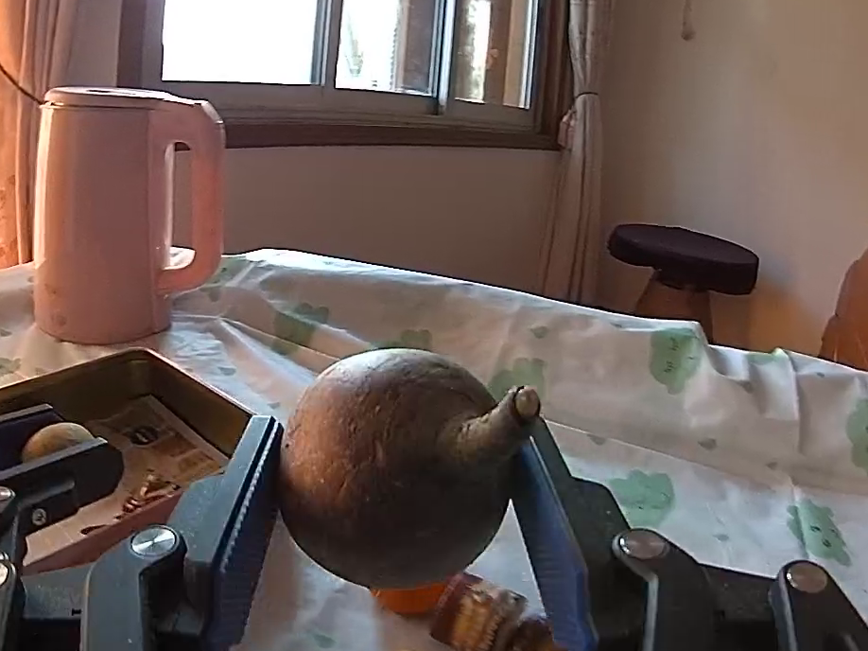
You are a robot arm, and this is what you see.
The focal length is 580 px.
Query: After rotating the picture a whole turn, is the large purple-brown round fruit near [398, 449] on the right or left of the stool near [687, 262]?
a) right
b) left
Result: b
Query: Seen from the camera, is the motion right or left when the hand shifts sideways from where the stool near [687, 262] is to where the large purple-brown round fruit near [398, 449] is?
a) left
b) right
Result: a
